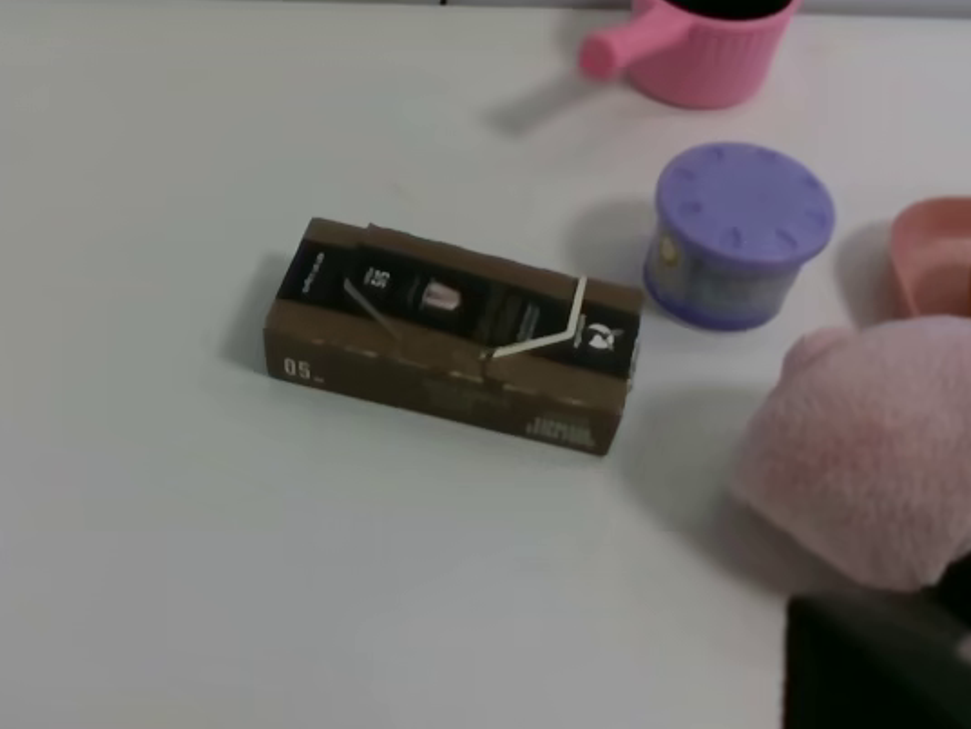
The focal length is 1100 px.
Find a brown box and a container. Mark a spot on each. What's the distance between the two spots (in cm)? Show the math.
Brown box: at (388, 318), depth ≈ 45.8 cm
Container: at (747, 214), depth ≈ 47.9 cm
Gap in the image plane ≈ 16.2 cm
Depth gap = 47.9 - 45.8 = 2.1 cm
Distance = sqrt(gap in the image plane^2 + depth gap^2) = sqrt(16.2^2 + 2.1^2) = 16.3 cm
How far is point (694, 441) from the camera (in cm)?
47.3
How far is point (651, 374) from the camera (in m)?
0.496
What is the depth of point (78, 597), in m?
0.411
